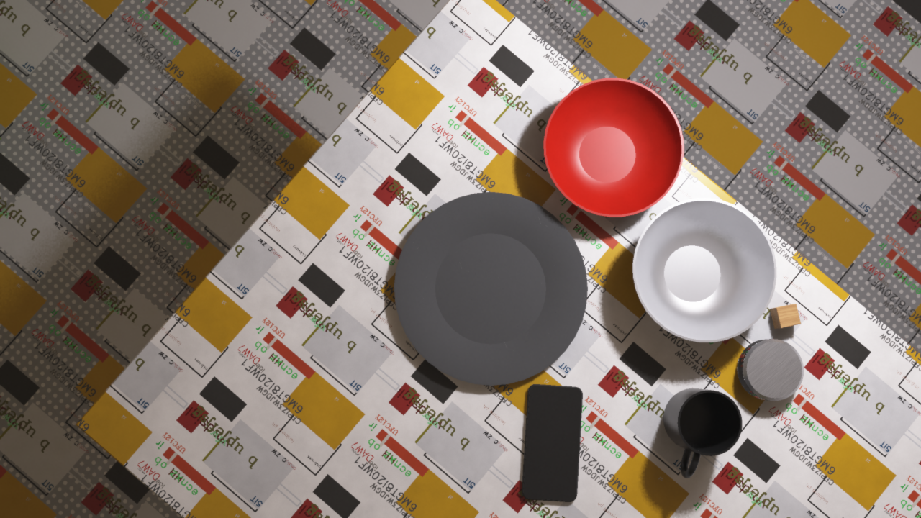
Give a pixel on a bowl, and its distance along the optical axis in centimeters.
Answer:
(614, 147), 150.4 centimeters

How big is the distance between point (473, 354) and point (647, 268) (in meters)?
0.272

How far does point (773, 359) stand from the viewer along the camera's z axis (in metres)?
1.451

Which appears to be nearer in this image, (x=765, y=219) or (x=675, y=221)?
(x=675, y=221)

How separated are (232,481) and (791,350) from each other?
0.790m

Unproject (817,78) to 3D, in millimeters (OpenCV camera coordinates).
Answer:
(763, -385, 2252)

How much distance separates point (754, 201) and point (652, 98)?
841mm

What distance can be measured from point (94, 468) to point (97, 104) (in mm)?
750

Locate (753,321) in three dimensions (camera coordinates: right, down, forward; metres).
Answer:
(0.394, 0.085, 1.417)

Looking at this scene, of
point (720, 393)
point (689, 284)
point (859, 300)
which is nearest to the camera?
point (720, 393)

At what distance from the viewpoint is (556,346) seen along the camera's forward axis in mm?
1465

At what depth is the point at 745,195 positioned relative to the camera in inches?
87.57

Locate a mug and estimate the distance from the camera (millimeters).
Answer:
(701, 424), 1471 millimeters

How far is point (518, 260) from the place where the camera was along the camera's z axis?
148.5cm

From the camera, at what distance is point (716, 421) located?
1.472 m

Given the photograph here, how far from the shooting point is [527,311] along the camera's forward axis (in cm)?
147.9

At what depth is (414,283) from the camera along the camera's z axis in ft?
4.823

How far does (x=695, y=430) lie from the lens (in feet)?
4.823

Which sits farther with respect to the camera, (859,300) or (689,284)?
(859,300)
